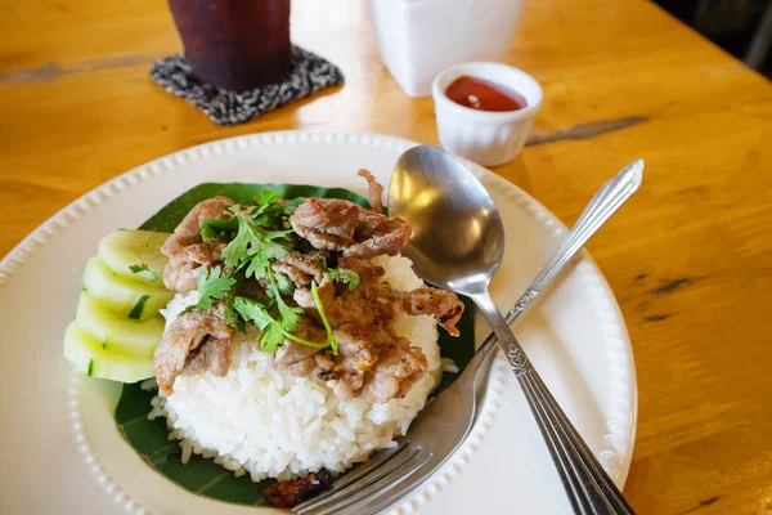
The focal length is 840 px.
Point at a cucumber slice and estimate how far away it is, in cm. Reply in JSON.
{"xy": [103, 358], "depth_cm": 34.1}
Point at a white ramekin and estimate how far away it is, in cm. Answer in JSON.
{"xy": [484, 124], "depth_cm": 44.3}
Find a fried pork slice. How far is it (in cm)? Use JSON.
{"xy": [349, 228], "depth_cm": 34.5}
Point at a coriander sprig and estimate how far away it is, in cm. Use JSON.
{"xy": [255, 263], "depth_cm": 33.0}
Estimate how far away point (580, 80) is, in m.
0.539
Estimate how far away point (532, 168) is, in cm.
47.2
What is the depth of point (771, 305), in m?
0.387
